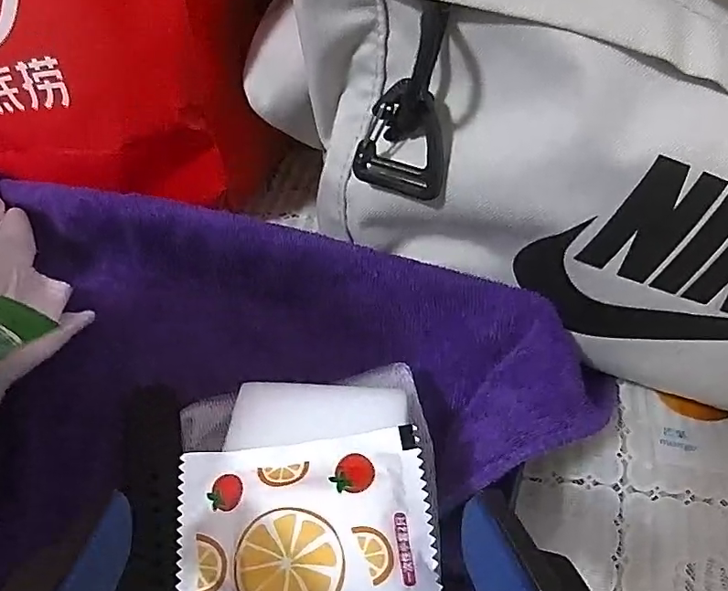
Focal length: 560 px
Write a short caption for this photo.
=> A fruit-print packet is held over a purple cloth beside a white Nike bag and a red bag.
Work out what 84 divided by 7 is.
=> 84 divided by 7 is 12.
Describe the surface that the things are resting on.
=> The things are on a surface with a pale, patterned covering.
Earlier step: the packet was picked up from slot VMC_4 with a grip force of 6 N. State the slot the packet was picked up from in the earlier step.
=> The packet was picked up from slot VMC_4.
Report the depth value at the fruit-print packet seen at (x=309, y=565). A rough figure will do.
=> 120 millimeters.
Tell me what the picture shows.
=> The picture shows a white packet printed with oranges and tomatoes in front of a white block, with a purple cloth, a white Nike bag and a red bag behind them.
